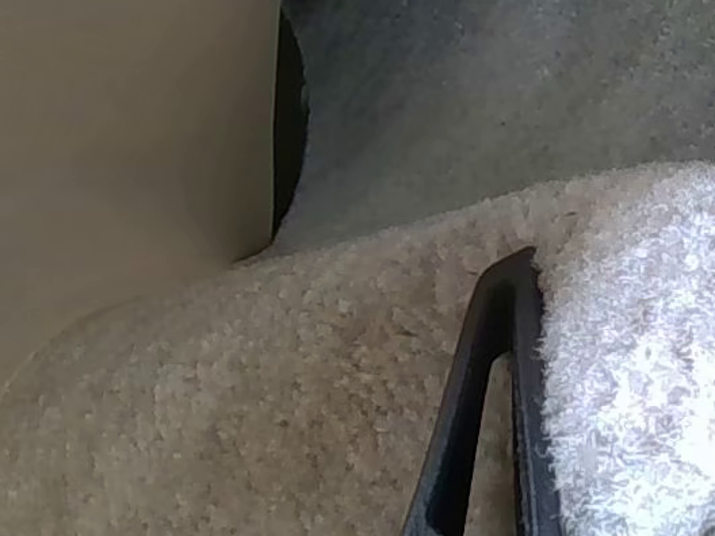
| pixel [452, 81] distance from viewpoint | 43.1 cm |
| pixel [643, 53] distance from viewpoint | 31.1 cm |
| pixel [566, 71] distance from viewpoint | 35.3 cm |
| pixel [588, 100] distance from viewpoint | 34.7 cm |
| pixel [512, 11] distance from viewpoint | 37.2 cm |
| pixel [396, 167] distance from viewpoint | 51.2 cm |
